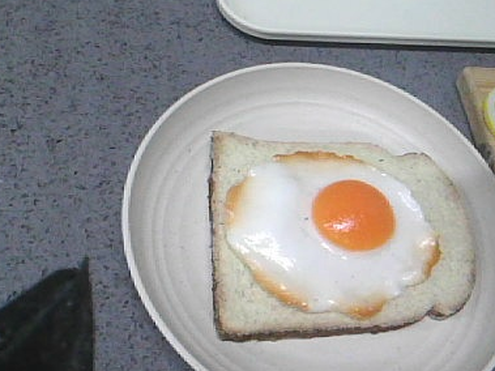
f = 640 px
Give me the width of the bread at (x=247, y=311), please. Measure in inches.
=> I'd say 5.2 in.
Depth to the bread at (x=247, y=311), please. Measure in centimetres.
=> Around 28.5 cm.
